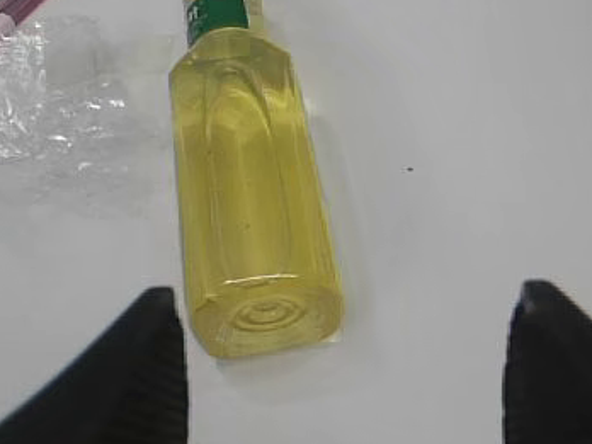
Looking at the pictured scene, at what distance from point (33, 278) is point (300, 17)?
19.9 centimetres

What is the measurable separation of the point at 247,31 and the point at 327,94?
0.205 feet

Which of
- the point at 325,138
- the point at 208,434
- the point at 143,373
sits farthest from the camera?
the point at 325,138

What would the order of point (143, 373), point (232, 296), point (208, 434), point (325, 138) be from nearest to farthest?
1. point (143, 373)
2. point (232, 296)
3. point (208, 434)
4. point (325, 138)

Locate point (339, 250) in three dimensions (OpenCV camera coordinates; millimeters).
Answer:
(20, 13, 387)

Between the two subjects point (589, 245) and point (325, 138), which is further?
point (325, 138)

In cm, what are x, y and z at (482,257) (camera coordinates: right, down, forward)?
(8.4, 1.6, 37.7)

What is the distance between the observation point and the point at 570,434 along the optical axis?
0.093m

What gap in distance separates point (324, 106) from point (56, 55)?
0.505 ft

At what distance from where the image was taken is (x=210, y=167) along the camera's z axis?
348mm

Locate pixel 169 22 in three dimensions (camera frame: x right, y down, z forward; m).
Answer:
(-0.072, -0.113, 0.472)

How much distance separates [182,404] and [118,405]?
2.9 cm

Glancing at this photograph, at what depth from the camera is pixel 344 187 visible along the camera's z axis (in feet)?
1.325

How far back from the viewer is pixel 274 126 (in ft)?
1.177

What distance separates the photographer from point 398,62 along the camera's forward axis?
1.449 feet

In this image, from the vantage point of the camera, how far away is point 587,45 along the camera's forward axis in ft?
1.429

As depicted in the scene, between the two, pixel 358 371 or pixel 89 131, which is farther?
pixel 89 131

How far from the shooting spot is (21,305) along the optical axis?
1.272ft

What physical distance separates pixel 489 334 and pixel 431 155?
96 millimetres

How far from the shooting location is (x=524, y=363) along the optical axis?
108 mm

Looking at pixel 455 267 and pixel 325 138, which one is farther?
pixel 325 138

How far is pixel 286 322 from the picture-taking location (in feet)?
1.117

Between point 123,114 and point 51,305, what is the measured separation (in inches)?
4.24
